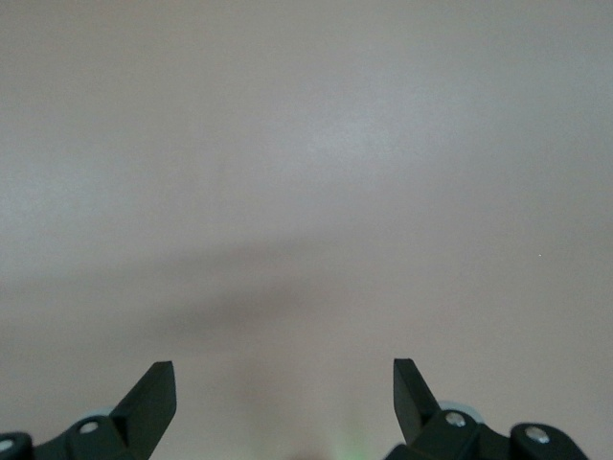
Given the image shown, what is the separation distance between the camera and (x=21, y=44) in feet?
2.008

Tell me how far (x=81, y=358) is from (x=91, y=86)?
0.491 meters

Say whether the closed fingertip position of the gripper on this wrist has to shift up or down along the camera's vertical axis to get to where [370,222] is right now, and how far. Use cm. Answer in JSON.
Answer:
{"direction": "up", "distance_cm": 7.5}

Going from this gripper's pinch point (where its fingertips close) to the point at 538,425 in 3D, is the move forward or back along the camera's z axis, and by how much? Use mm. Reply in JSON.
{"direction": "back", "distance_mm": 62}

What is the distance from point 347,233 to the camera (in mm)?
650

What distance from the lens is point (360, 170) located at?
635 millimetres

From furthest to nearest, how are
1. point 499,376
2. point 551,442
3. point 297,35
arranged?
point 499,376 > point 297,35 > point 551,442

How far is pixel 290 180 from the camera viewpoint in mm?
640

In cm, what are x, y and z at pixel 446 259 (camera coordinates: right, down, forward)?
(24.4, 4.9, 65.4)

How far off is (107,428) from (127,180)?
0.611 meters

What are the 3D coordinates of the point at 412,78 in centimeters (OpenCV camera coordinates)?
(17.2, -25.5, 61.3)

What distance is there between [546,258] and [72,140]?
85.3 cm

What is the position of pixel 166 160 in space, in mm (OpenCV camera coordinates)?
(-246, -122, 636)

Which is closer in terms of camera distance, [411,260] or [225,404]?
[411,260]

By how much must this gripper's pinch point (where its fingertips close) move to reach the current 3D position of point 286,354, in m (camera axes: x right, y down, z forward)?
(-0.030, 0.166, 0.519)

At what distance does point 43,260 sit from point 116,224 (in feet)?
0.501

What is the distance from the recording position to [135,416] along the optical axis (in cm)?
11.7

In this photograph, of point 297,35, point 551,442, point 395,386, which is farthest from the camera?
point 297,35

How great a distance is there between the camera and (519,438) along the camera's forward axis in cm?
9.6

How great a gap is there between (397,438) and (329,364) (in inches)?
7.81

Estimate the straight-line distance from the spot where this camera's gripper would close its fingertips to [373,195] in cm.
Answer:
50.7

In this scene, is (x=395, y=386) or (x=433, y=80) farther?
(x=433, y=80)

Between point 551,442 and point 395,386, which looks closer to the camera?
point 551,442

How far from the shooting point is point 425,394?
0.391 ft

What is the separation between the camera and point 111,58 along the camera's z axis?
613mm

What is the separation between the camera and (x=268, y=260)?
0.659 metres

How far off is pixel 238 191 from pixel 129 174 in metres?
0.192
